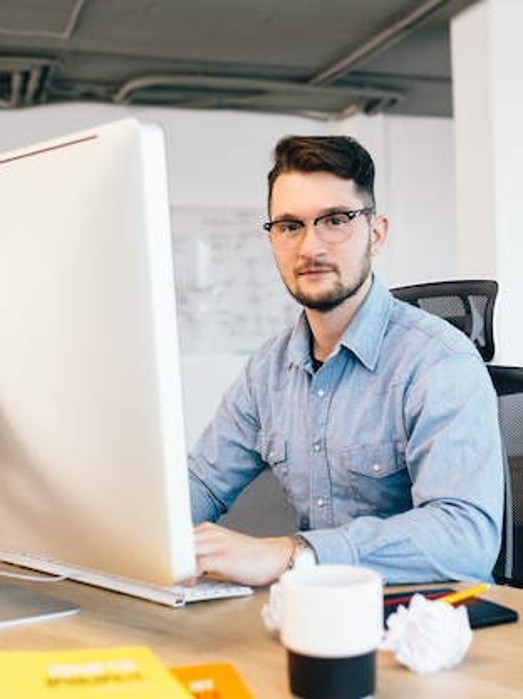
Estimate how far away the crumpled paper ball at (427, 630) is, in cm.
89.4
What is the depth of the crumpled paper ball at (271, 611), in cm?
98.5
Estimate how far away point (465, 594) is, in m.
1.05
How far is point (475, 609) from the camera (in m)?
1.04
